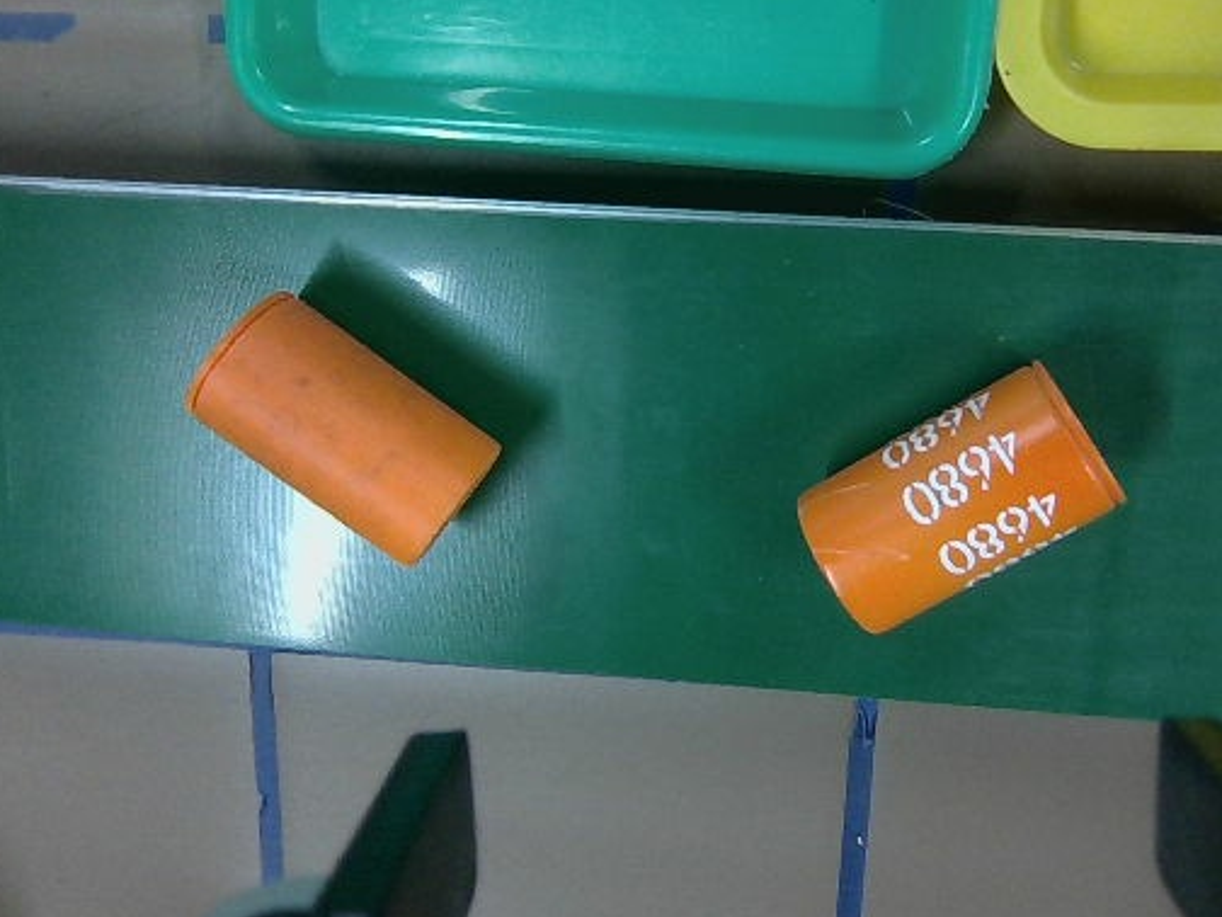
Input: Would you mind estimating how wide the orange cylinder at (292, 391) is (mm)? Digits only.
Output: 45
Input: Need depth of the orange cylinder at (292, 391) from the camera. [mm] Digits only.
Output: 328
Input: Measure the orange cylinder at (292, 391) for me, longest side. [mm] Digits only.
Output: 83
